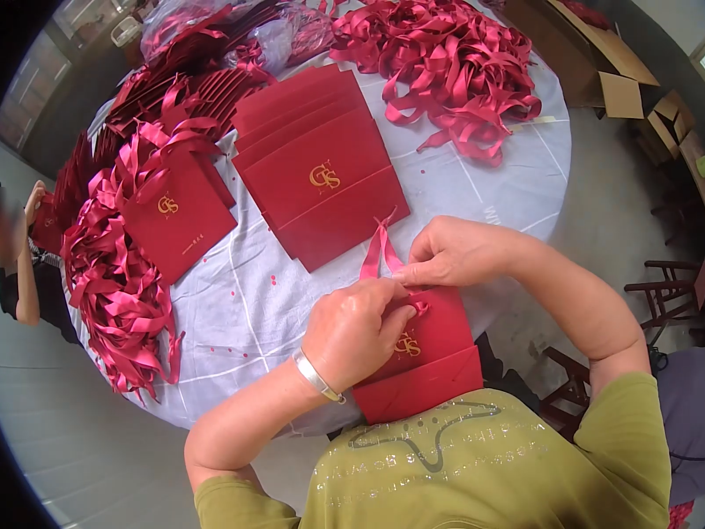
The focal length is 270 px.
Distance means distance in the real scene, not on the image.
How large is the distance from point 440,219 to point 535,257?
0.315ft

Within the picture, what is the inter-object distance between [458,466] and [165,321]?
0.401 metres

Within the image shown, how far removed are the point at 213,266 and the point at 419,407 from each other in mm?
307

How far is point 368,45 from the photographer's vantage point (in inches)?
13.26

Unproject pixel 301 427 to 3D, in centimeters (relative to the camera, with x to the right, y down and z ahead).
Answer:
(-6.8, 19.5, 28.3)

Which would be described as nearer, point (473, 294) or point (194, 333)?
point (473, 294)

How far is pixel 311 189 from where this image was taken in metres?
0.272

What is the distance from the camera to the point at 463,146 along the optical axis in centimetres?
31.9

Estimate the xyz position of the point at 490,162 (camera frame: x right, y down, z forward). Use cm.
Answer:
(18.5, -14.1, 31.7)

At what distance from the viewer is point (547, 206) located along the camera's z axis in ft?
0.997

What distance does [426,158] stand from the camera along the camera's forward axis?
0.328 metres

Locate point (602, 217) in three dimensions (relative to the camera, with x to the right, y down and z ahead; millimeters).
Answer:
(1618, -320, 1185)

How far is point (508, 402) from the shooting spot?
21.9cm

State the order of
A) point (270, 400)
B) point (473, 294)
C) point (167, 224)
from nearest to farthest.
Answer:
point (270, 400) → point (473, 294) → point (167, 224)

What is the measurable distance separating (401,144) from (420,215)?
0.107m

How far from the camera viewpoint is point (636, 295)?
103.0 cm

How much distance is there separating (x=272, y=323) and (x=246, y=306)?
4.2 centimetres

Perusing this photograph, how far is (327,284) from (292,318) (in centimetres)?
5.7

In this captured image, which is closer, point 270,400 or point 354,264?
point 270,400

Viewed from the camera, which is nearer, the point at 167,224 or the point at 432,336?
the point at 432,336

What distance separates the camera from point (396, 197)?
0.294 m

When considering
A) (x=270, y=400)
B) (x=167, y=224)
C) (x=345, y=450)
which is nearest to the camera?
(x=270, y=400)

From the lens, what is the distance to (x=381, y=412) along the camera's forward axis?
0.869 ft
